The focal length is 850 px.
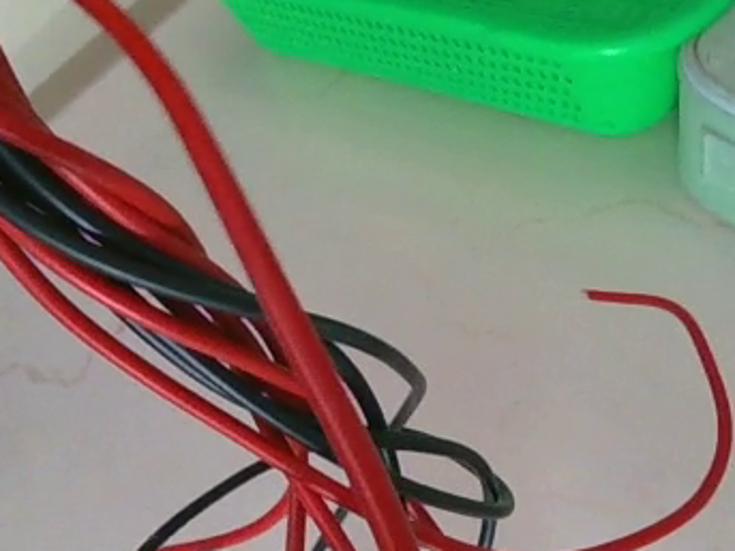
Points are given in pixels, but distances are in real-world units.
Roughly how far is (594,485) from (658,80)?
0.648ft

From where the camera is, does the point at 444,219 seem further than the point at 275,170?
No

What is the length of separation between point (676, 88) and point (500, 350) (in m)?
0.165

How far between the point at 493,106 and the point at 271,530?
264mm

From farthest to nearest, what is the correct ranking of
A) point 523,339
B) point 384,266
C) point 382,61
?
1. point 382,61
2. point 384,266
3. point 523,339

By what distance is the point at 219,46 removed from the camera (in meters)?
0.625

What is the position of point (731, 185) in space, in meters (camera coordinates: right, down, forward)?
(0.169, -0.042, 0.381)

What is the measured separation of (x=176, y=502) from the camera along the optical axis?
0.418 metres

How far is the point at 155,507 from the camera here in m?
0.420

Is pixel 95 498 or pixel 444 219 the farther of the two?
pixel 444 219

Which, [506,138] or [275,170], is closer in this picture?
[506,138]

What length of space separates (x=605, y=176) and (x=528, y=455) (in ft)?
0.539

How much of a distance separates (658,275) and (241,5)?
0.999ft

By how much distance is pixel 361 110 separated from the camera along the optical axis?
21.23 inches

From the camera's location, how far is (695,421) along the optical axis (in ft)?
1.178

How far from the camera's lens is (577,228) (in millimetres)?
437

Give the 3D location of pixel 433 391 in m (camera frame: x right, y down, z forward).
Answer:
(0.033, 0.057, 0.409)

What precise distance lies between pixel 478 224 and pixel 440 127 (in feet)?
0.265

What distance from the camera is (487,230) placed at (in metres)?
0.455

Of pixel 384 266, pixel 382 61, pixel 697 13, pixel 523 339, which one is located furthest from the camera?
pixel 382 61

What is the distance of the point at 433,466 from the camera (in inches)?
15.15

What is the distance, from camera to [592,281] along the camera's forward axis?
0.416 meters

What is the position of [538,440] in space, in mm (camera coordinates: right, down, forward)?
(78, 75, 377)
